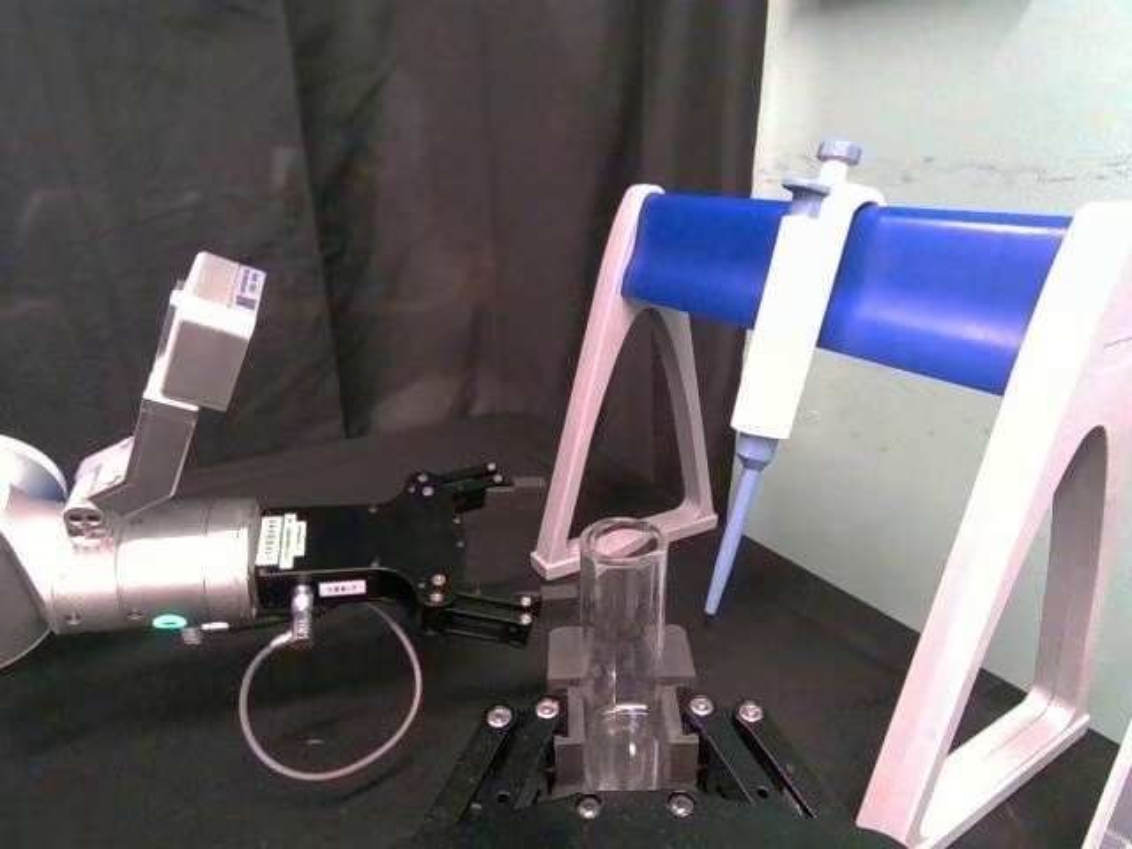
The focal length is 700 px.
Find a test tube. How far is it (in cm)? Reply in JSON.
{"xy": [639, 566], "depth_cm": 13.1}
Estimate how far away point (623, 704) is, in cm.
14.1
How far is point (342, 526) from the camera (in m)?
0.341
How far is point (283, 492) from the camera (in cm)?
65.0
